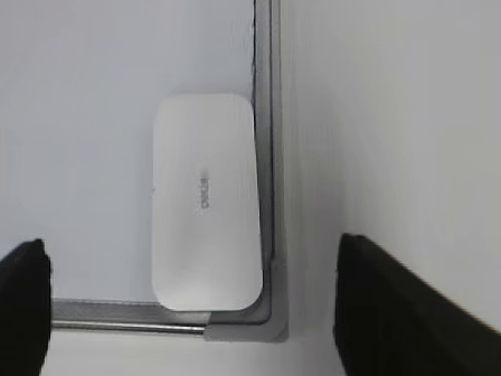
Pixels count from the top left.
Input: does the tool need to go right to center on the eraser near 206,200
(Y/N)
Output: Y
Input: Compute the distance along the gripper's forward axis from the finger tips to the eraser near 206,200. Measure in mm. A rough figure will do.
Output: 190 millimeters
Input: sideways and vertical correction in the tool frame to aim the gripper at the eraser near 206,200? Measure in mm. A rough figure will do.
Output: right: 13 millimeters, down: 85 millimeters
